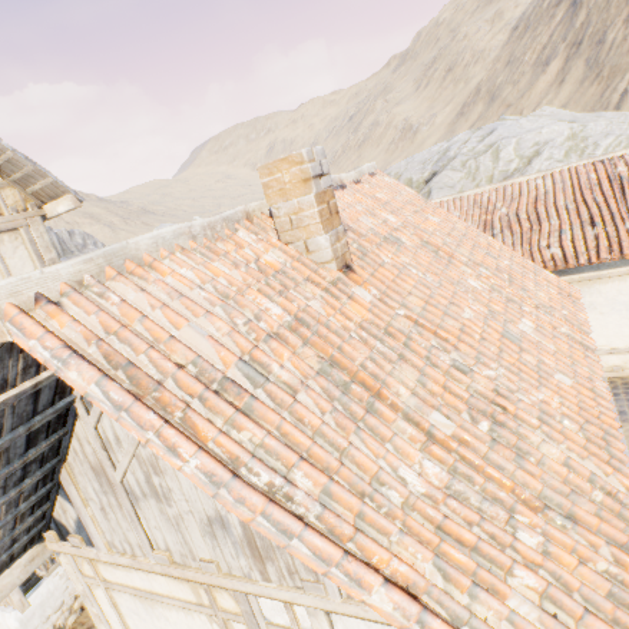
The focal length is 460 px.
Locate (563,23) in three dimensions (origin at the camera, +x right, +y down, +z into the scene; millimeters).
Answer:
(27223, -31972, 55593)

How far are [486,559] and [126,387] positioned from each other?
2236 millimetres

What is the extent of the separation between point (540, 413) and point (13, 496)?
4727 mm

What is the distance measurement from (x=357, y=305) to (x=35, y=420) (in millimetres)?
2862

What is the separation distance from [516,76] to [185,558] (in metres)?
68.4

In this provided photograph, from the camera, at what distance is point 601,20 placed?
48683 mm

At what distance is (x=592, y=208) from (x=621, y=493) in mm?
8744

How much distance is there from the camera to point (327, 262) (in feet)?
15.2

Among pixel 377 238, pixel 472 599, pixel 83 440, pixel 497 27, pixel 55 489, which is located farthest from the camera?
pixel 497 27

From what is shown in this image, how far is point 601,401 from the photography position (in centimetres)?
506

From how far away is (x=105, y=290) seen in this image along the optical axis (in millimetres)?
2847

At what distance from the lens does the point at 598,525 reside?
3.31m

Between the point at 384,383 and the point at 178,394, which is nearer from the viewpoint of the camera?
the point at 178,394

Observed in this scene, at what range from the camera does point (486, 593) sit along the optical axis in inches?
93.0

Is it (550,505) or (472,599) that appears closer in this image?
(472,599)

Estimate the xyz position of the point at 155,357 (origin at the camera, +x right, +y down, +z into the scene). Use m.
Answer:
(-0.94, 0.26, 2.60)

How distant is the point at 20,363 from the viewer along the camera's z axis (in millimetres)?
2860

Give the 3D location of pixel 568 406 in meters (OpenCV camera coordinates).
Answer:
(2.43, 0.90, 4.63)

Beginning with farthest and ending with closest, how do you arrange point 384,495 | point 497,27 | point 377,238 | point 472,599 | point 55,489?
point 497,27
point 377,238
point 55,489
point 384,495
point 472,599

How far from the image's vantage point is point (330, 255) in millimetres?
4603

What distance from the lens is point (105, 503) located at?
424cm

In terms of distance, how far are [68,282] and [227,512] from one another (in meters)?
2.13

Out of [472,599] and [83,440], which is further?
[83,440]
